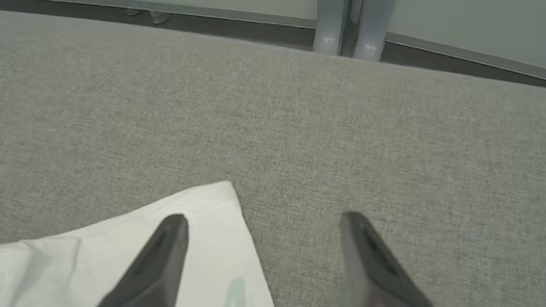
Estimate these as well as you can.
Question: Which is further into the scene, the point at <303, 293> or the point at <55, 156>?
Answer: the point at <55, 156>

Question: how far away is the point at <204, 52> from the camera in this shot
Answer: 26.2cm

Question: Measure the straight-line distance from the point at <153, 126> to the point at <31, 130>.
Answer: 7.7cm

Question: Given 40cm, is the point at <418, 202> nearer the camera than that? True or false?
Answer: true

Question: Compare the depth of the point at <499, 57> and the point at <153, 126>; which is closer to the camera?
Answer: the point at <153, 126>

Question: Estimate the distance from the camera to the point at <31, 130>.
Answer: 22.8cm

